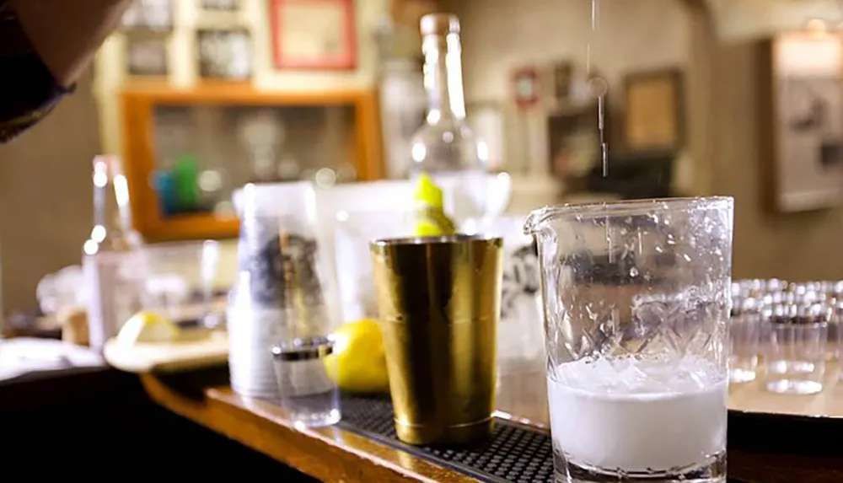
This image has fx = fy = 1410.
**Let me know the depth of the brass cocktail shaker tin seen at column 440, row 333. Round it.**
98 centimetres

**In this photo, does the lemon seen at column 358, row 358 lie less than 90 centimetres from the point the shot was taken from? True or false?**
false

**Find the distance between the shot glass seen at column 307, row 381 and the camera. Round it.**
107 centimetres

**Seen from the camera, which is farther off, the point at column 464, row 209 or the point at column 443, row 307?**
the point at column 464, row 209

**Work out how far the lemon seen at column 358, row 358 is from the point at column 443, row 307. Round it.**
17 centimetres

